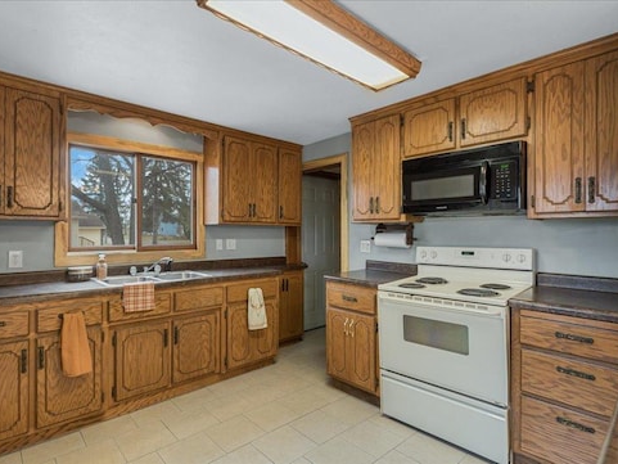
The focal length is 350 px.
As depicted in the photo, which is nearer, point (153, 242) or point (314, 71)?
point (314, 71)

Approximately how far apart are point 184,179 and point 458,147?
8.08 feet

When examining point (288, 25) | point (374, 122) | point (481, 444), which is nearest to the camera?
point (288, 25)

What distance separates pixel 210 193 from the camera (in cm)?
342

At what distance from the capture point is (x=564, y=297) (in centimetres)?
206

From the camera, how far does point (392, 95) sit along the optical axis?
8.91ft

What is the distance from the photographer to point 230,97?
2627 mm

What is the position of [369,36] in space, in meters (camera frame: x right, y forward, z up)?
(0.30, 1.79, 0.99)

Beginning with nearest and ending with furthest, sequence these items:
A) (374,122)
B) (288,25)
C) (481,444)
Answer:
1. (288,25)
2. (481,444)
3. (374,122)

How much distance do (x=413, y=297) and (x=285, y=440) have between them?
1.21 m

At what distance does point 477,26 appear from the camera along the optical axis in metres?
1.85

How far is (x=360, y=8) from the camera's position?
64.6 inches

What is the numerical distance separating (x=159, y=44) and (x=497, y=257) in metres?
2.57

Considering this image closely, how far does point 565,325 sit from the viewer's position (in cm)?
184

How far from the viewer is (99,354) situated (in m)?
2.27

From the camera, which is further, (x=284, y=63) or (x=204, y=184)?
(x=204, y=184)

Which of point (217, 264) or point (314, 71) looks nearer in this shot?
point (314, 71)

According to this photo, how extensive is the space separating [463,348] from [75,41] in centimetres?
280

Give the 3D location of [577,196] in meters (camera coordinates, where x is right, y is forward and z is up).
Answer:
(1.53, 2.12, 0.21)

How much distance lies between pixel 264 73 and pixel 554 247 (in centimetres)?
221

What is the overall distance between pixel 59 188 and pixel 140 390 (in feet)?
5.18

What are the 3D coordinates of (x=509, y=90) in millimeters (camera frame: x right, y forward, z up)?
(1284, 2361, 915)

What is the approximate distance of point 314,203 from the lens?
15.0ft
